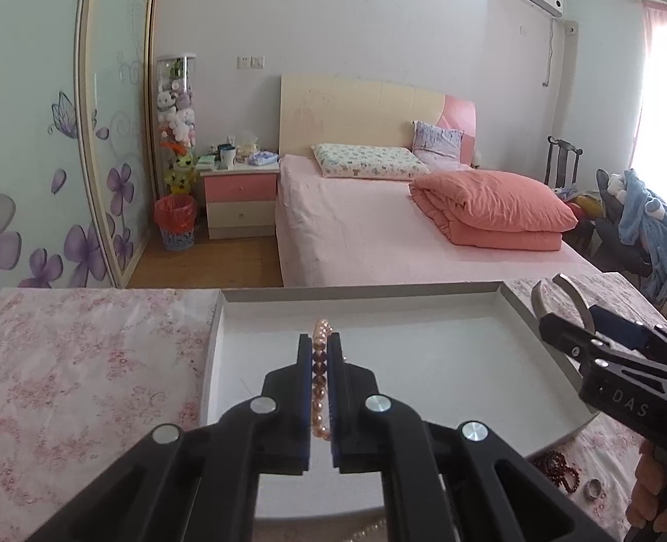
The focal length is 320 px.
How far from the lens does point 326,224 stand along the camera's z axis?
1.18 metres

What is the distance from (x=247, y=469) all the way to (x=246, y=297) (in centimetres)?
24.5

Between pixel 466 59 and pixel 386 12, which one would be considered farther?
pixel 466 59

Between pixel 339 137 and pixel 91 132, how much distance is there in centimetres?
149.4

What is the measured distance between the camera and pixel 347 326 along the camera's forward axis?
0.995 feet

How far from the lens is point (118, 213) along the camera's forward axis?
130.9 cm

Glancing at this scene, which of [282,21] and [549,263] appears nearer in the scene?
[549,263]

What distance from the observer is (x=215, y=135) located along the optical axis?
5.944ft

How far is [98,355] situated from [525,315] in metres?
0.44

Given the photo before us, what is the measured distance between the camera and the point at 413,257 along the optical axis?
105.5cm

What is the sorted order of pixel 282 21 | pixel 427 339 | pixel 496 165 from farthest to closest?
1. pixel 496 165
2. pixel 282 21
3. pixel 427 339

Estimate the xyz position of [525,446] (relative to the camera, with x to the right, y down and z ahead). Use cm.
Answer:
(16.0, 14.4, 19.4)

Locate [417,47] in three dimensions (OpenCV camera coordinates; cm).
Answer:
(61.1, -156.3, 173.9)

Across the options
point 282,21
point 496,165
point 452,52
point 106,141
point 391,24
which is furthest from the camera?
point 496,165

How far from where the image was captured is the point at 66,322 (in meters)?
0.25

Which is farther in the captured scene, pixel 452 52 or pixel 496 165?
pixel 496 165

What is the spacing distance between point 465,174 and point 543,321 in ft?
4.24

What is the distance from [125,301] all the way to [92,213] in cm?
116.7

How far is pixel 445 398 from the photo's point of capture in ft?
0.78

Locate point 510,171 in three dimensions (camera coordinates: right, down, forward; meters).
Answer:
(1.630, -0.895, 2.445)

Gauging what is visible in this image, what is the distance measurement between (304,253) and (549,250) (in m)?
1.13

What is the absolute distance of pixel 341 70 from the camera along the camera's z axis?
176.1cm

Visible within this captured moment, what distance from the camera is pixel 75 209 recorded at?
928mm
